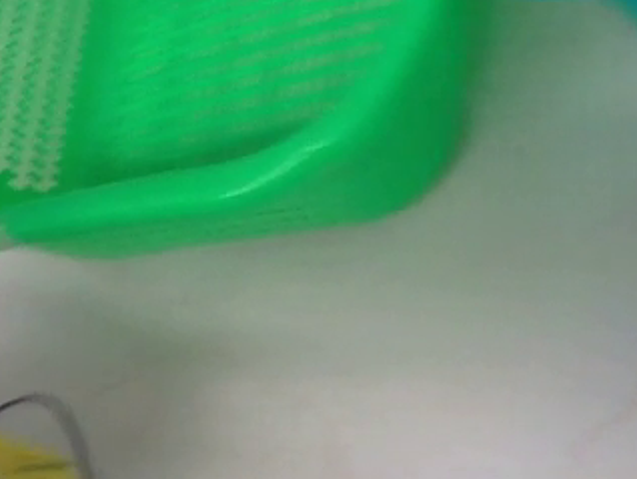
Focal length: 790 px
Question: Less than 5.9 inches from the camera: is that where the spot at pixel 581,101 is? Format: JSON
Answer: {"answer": false}

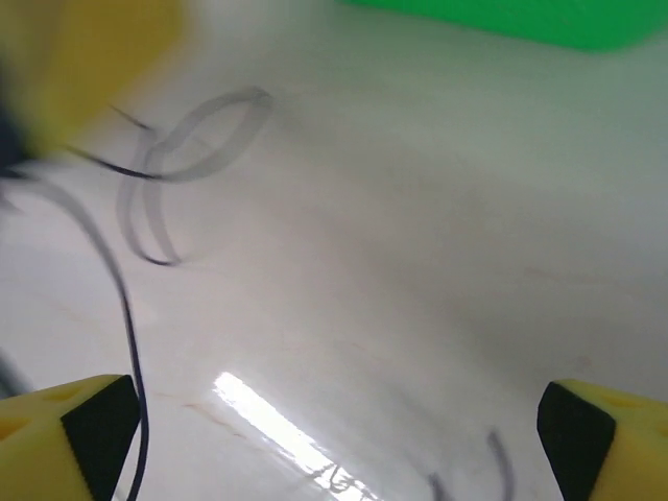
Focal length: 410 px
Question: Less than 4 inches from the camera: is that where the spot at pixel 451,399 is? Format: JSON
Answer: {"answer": false}

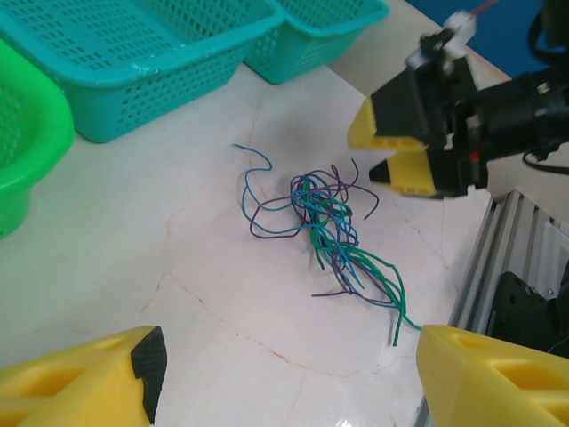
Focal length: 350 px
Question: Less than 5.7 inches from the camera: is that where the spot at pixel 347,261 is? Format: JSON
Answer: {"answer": false}

